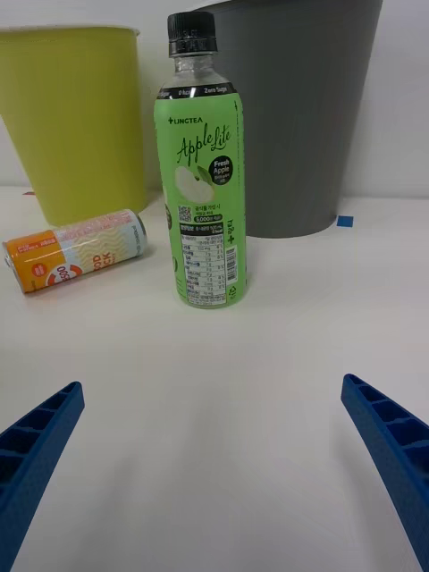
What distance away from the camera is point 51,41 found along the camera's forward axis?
0.36m

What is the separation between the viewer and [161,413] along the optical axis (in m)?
0.21

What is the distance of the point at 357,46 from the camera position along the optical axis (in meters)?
0.32

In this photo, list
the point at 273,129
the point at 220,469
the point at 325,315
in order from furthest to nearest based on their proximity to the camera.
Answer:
the point at 273,129 > the point at 325,315 > the point at 220,469

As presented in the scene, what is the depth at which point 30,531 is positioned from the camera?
160 millimetres

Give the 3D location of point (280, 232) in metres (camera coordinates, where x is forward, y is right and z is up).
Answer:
(0.413, 0.079, 0.064)

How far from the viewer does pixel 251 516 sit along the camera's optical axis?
0.16 metres

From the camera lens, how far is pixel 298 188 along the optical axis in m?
0.38

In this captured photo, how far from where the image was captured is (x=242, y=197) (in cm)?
26.7

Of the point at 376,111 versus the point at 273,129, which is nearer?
the point at 273,129

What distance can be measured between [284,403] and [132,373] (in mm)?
104

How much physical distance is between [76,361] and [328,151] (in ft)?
1.04

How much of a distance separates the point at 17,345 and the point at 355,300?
28.0cm

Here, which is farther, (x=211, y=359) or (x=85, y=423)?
(x=211, y=359)

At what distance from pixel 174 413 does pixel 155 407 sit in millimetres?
13

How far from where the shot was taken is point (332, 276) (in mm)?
335

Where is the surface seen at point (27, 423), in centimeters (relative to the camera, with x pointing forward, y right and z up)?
(12.0, -6.4, -4.7)

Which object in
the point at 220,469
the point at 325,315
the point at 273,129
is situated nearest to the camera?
the point at 220,469

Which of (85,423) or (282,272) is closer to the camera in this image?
(85,423)

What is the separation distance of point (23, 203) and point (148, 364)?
1.639 ft

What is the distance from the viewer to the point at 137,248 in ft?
1.24

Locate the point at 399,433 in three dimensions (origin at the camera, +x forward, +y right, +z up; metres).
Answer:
(0.114, 0.061, -0.048)

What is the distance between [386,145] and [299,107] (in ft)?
0.72
